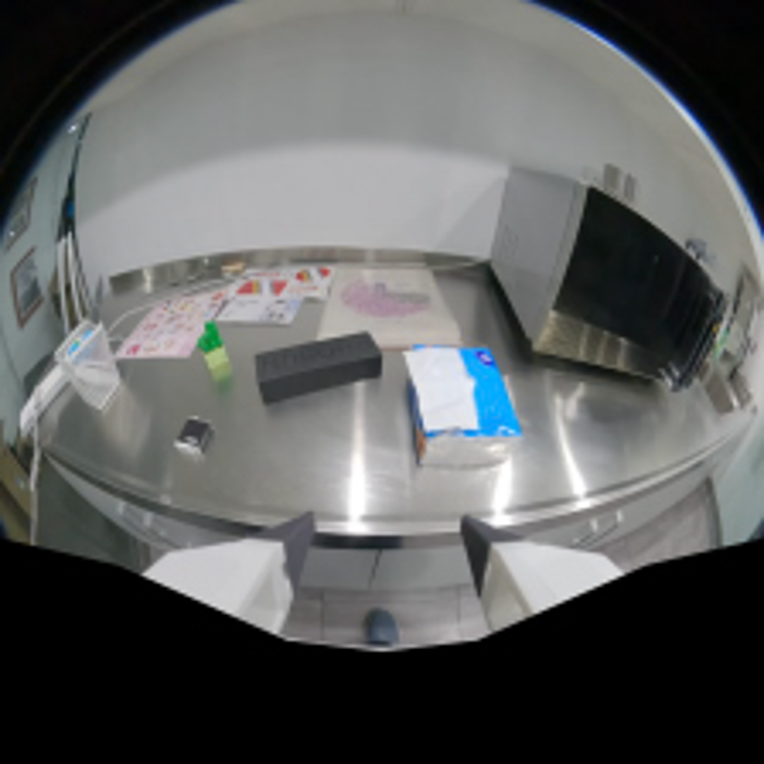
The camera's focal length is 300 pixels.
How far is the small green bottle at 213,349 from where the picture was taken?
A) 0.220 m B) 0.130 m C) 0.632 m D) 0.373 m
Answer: D
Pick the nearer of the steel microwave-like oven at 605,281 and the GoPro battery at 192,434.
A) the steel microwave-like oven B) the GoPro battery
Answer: B
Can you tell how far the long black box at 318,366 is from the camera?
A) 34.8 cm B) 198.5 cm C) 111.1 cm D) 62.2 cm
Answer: A
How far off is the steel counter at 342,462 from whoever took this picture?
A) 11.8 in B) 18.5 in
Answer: A
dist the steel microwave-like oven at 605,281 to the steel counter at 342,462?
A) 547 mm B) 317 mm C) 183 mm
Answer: A
